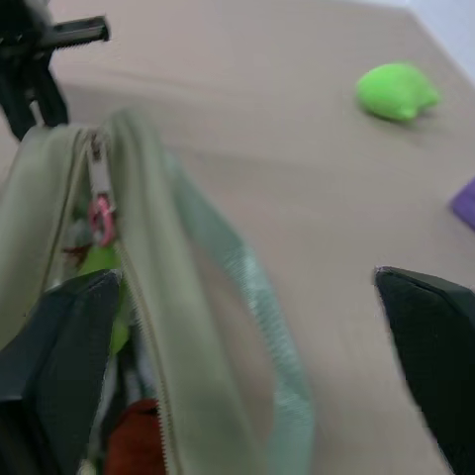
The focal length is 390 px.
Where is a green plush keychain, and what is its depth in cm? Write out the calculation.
Pixel: (395, 91)
Edge pixels: (366, 110), (423, 75)
Span in the image = sqrt((423 - 366)^2 + (110 - 75)^2) = 67 px
Real span: about 8.9 cm
Depth = focal length * real span / span in the image = 390 * 8.9 / 67 = 51.8 cm
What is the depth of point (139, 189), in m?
0.168
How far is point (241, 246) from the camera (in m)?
0.349
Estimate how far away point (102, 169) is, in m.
0.166
